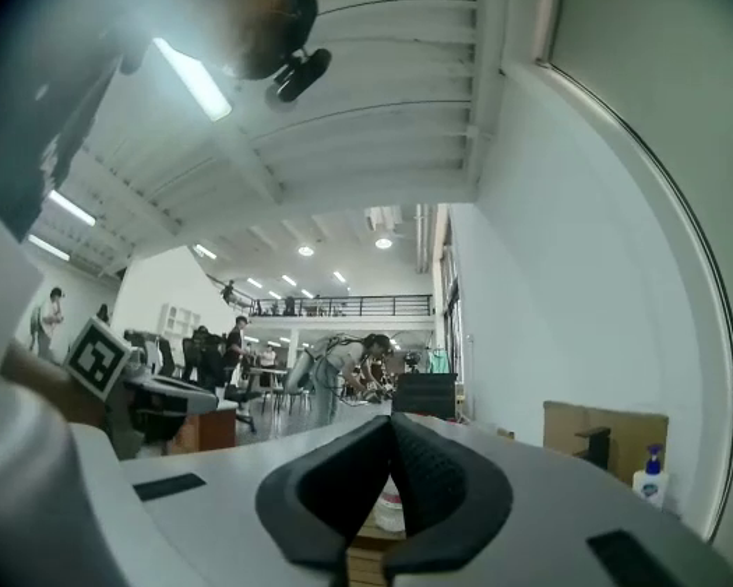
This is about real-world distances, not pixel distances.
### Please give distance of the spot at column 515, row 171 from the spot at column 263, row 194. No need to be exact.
~7 ft

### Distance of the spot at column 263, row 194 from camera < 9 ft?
yep

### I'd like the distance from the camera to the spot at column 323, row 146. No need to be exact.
~5 ft

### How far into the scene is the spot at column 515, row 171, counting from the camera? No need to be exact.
~3 ft

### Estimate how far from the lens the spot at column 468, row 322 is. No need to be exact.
~8 ft

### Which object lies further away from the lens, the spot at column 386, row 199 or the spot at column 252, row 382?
the spot at column 252, row 382

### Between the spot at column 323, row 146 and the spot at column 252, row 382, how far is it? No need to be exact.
~9 ft

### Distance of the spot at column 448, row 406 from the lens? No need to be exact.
~5 ft

